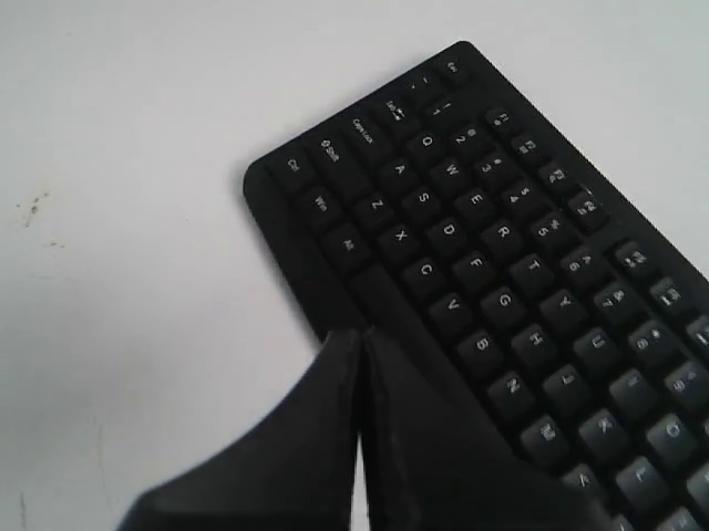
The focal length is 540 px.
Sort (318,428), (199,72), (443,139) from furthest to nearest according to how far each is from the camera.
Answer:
(199,72), (443,139), (318,428)

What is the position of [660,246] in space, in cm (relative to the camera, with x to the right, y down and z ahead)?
(13.0, 0.1, 23.3)

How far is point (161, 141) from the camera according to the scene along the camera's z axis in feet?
0.95

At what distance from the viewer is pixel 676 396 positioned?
0.21m

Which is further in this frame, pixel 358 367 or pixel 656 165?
pixel 656 165

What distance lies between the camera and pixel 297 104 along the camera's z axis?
294 mm

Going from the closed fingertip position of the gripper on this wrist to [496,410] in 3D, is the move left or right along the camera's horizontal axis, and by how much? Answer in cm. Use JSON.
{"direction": "right", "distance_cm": 5.3}

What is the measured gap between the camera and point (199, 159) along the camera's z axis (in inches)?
11.11

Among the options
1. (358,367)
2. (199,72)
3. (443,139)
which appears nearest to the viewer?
(358,367)

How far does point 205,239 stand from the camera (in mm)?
264

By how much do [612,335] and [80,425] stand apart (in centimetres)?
22.2

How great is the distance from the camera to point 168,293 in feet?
0.83

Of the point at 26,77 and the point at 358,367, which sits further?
the point at 26,77

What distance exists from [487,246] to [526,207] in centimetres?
2.5

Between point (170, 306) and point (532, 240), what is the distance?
0.541ft

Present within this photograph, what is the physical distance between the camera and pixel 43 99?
0.992 ft

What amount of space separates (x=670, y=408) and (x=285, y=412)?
7.18 inches

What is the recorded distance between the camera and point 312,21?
1.045 ft

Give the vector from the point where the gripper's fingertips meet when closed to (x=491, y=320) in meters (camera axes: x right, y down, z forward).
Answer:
(0.054, -0.003, 0.102)

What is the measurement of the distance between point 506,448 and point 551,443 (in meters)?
0.02

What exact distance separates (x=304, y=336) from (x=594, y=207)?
0.14 metres

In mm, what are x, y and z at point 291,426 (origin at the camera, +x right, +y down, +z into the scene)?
(-9, 25, 76)

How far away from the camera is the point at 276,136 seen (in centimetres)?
28.6

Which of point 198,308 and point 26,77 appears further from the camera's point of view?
point 26,77

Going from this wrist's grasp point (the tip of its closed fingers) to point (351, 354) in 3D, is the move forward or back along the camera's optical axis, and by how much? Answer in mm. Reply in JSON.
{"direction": "back", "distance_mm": 20}

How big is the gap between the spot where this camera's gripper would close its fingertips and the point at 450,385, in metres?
0.10

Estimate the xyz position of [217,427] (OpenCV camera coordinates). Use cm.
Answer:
(-5.7, 7.7, 23.0)
